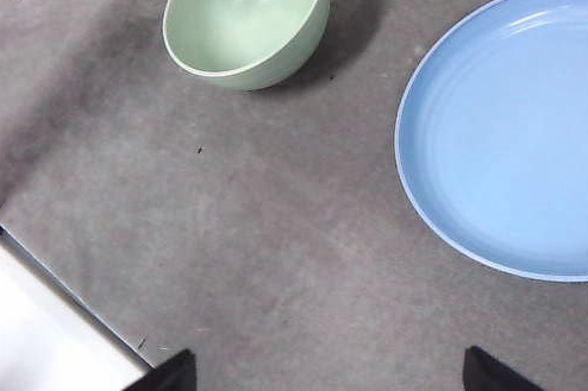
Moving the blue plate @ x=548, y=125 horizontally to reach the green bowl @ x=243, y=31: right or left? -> Left.
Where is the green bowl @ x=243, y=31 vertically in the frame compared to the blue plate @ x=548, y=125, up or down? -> Up.
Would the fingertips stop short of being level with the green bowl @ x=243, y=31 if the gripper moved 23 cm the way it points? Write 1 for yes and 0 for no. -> 1
